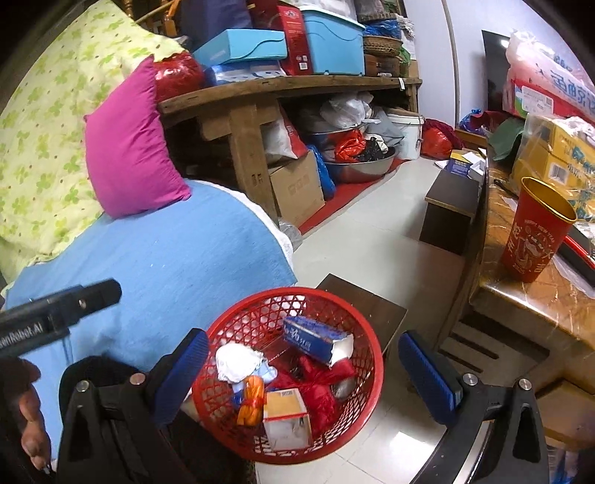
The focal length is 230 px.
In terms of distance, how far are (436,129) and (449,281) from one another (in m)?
1.38

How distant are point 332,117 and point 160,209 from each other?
958mm

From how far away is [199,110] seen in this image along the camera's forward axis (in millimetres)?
459

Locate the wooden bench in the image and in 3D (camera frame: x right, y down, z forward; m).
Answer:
(279, 89), at (-0.068, -0.539, 0.562)

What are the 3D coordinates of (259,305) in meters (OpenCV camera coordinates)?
(-0.064, 0.065, 0.341)

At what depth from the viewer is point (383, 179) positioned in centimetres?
129.9

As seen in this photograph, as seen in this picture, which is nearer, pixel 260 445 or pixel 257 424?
pixel 260 445

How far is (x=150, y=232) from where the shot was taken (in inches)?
15.83

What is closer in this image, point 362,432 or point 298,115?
point 362,432

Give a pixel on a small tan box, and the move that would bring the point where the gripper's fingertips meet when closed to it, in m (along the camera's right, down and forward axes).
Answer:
(286, 417), offset (-0.016, 0.122, 0.067)

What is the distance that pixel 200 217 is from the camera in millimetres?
405

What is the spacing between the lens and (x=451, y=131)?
1310mm

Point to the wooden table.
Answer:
(521,298)

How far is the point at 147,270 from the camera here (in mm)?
318

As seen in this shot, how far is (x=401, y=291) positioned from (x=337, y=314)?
49.2 centimetres

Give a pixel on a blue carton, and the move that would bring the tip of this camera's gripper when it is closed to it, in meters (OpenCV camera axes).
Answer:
(316,338), offset (0.017, 0.056, 0.138)

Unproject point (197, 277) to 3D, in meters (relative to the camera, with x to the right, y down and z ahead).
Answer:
(-0.153, 0.021, 0.314)

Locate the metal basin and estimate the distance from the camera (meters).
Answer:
(357, 167), 1.179 meters

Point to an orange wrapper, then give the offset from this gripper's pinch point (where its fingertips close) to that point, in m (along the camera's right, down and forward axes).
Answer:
(251, 400), offset (-0.063, 0.135, 0.114)

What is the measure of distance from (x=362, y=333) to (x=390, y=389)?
0.36m

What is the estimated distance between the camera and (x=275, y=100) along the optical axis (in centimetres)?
61.7

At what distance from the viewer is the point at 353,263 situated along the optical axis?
84.5 centimetres

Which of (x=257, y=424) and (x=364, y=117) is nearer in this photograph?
(x=257, y=424)
